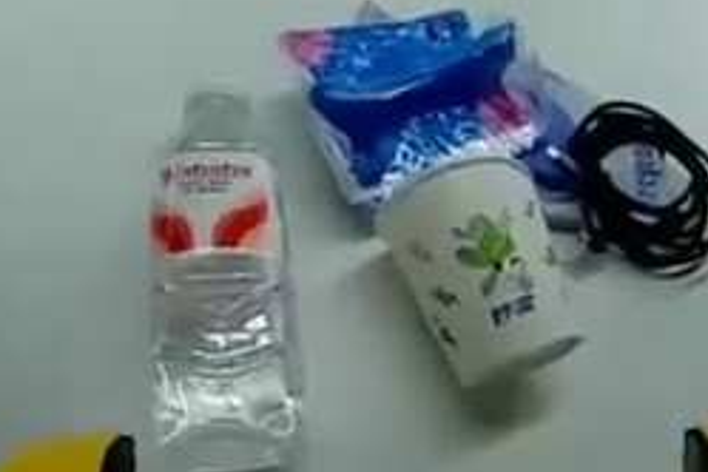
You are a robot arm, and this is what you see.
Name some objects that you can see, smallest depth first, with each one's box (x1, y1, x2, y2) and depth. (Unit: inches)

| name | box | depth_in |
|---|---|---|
| white paper cup | [375, 159, 583, 390] | 8.9 |
| blue plastic package | [281, 11, 537, 205] | 11.5 |

